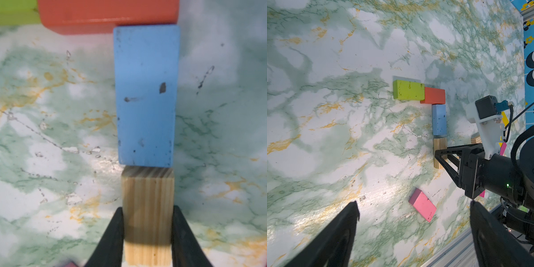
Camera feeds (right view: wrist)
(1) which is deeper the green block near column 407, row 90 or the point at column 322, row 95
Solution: the green block near column 407, row 90
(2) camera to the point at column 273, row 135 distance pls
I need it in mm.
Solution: around 180 mm
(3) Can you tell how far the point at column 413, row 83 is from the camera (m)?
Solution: around 0.266 m
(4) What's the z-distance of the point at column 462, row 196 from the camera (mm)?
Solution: around 381 mm
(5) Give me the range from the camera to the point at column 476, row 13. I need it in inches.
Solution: around 15.8 in
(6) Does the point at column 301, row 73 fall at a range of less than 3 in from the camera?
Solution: no
